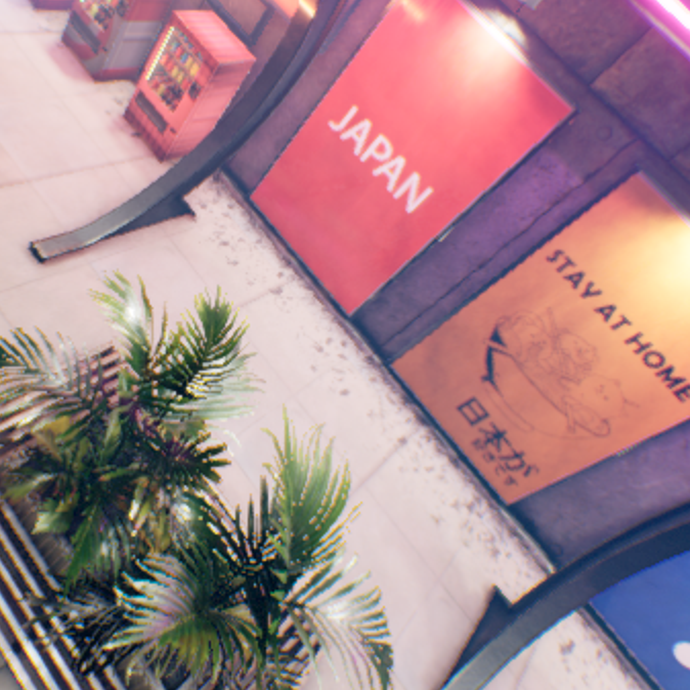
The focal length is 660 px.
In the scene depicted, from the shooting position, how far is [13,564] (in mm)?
5849

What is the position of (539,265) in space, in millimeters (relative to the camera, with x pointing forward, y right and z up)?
(8898, 2379, 1070)

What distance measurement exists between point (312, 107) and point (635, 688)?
9.48 m

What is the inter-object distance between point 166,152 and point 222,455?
16.9 ft

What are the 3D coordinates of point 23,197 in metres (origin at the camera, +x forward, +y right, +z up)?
(8.13, -4.35, 2.01)

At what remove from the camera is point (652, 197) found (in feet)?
26.3

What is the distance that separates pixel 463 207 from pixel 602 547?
14.7ft

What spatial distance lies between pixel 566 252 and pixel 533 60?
92.8 inches

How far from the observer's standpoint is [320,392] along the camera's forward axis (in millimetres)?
9703

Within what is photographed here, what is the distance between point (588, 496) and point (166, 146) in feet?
26.4

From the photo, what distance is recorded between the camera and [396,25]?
8.57 m

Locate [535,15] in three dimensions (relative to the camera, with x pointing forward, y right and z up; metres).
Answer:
(7.91, 2.15, 3.88)

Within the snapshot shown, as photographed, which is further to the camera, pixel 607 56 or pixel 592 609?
pixel 592 609

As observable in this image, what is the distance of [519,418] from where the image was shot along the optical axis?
32.3 feet

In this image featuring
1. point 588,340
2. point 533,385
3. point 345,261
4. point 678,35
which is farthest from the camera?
point 345,261

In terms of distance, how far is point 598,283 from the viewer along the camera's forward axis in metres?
8.64

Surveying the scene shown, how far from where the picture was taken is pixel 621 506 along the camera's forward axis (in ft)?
32.0

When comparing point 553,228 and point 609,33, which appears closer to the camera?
point 609,33

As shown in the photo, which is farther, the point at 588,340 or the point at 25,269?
the point at 588,340

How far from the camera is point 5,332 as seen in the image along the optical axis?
22.8ft

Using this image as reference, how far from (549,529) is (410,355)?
3157 millimetres

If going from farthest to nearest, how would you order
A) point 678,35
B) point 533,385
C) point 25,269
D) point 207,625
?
point 533,385
point 25,269
point 678,35
point 207,625

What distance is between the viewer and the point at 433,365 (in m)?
10.2
